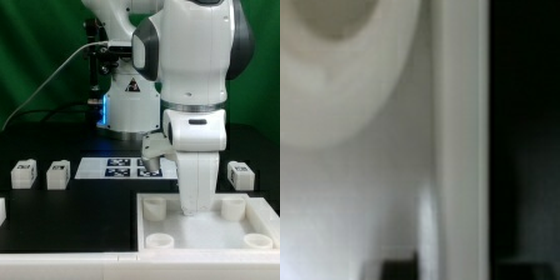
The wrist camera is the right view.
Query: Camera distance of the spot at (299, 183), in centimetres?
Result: 8.5 centimeters.
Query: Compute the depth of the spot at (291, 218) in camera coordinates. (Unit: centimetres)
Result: 8.7 centimeters.
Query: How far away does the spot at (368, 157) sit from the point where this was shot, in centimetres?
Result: 8.4 centimeters.
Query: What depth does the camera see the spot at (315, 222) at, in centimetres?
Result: 8.7 centimeters.
